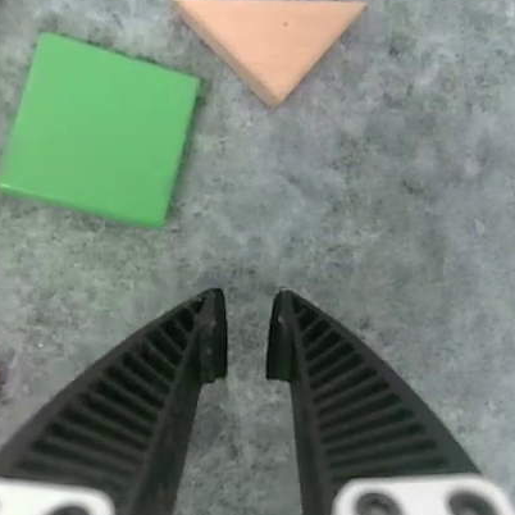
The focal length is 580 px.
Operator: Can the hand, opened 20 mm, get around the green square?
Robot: No
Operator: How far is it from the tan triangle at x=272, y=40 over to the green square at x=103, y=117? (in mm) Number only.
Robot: 42
